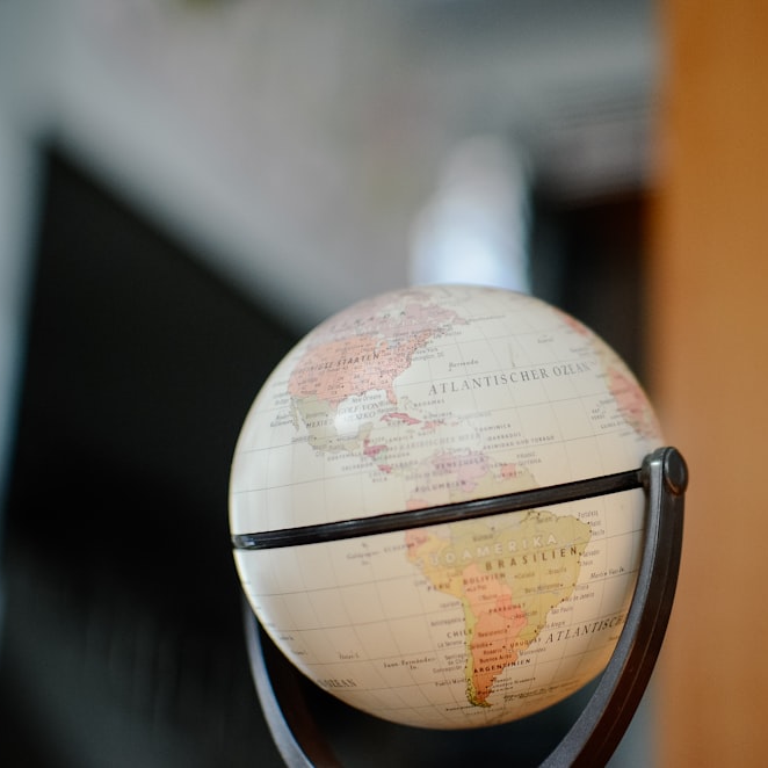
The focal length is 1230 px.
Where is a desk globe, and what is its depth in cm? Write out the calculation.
Location: (435, 453)
Opposite edges: (411, 724), (473, 285)
Apparent span = √((473 - 411)² + (724 - 285)²) = 443 px
Real span ≈ 11.5 cm
Depth = focal length · real span / apparent span = 1230 · 11.5 / 443 = 31.9 cm
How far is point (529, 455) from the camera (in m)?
0.31
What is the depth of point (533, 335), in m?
0.34
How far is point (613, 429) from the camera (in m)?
0.33
